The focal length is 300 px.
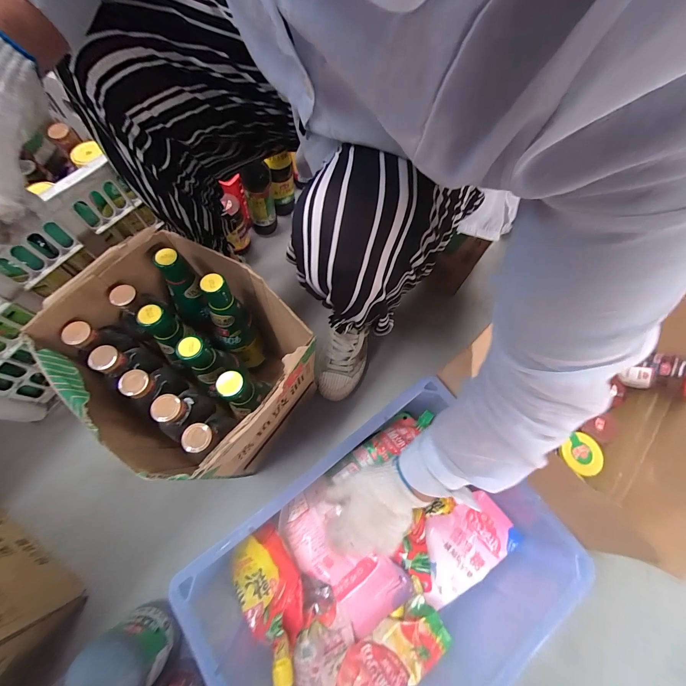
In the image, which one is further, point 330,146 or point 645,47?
point 330,146

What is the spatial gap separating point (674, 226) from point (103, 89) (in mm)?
452

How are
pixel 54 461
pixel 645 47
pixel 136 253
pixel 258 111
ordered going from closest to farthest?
1. pixel 645 47
2. pixel 258 111
3. pixel 136 253
4. pixel 54 461

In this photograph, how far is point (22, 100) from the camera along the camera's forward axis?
20.6cm

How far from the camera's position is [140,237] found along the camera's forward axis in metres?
0.405

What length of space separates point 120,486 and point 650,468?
0.874 metres

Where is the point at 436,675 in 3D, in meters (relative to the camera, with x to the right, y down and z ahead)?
(0.119, 0.424, 0.384)

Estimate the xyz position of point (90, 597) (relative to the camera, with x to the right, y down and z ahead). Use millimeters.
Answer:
(-386, 390, 460)

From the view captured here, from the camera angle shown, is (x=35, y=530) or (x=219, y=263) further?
(x=35, y=530)

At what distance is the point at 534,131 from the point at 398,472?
332mm

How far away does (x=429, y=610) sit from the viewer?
411 millimetres

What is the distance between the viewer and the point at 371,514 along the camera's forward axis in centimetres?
36.2

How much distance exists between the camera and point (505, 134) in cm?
13.7

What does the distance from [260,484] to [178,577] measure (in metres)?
0.216

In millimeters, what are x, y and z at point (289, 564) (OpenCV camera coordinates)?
(-74, 304, 413)

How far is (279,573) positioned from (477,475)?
0.312 metres

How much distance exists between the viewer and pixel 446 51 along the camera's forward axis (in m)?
0.120

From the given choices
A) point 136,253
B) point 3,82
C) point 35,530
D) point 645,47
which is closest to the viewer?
point 645,47

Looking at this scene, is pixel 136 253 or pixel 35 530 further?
pixel 35 530

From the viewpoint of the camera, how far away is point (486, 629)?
39.9 centimetres

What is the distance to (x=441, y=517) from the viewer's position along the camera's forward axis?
0.481 m

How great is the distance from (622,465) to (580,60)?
0.601 meters

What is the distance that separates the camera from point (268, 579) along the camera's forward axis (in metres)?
0.416
